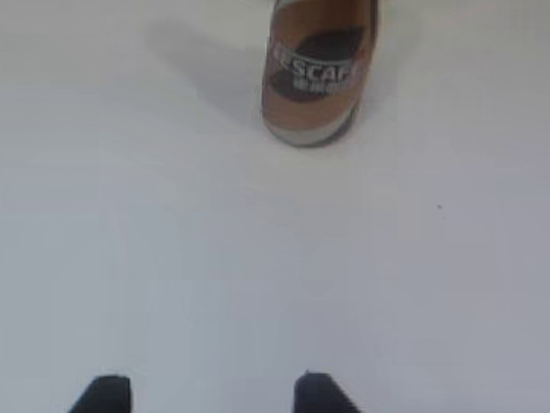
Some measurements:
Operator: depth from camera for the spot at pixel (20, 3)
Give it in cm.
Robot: The spot at pixel (20, 3) sits about 50 cm away.
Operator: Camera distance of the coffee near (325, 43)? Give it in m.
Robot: Around 0.39 m.
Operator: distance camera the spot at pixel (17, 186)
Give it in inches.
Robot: It's 16 in away.
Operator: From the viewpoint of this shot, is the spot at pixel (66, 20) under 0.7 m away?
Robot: Yep.
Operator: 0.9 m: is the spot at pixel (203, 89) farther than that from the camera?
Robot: Nope.
